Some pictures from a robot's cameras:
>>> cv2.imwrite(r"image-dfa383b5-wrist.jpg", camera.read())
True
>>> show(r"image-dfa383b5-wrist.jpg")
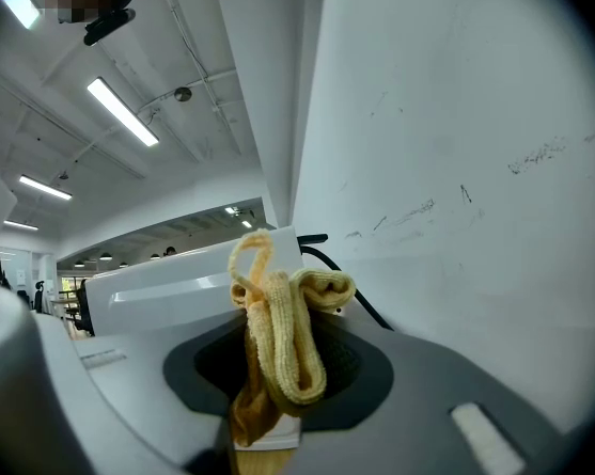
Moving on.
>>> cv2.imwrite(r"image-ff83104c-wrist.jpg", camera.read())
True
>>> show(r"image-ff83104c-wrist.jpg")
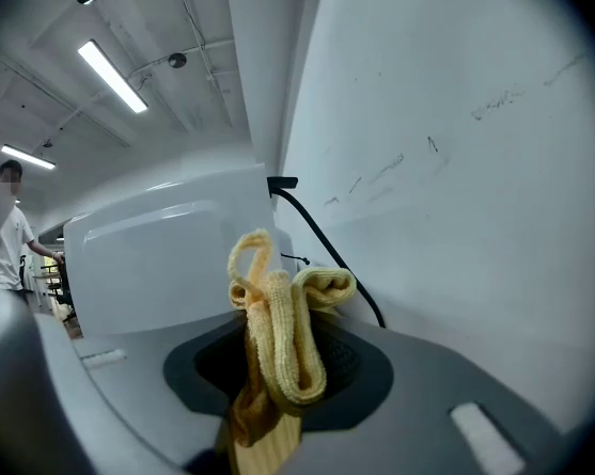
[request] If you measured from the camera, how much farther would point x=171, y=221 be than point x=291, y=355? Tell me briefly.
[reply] The gap is 45 millimeters.
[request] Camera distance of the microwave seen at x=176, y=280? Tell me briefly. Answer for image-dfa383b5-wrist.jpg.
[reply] Looks like 122 millimeters.
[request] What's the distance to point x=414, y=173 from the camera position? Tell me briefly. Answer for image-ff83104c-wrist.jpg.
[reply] 129 millimeters, roughly.
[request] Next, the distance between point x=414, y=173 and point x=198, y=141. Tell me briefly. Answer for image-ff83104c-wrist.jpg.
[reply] About 3470 millimeters.
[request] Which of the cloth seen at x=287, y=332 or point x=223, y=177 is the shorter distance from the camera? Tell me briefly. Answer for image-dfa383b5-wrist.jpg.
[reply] The cloth seen at x=287, y=332 is closer to the camera.
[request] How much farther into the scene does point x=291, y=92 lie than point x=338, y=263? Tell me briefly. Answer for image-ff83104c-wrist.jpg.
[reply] Point x=291, y=92 is 281 millimeters farther back.
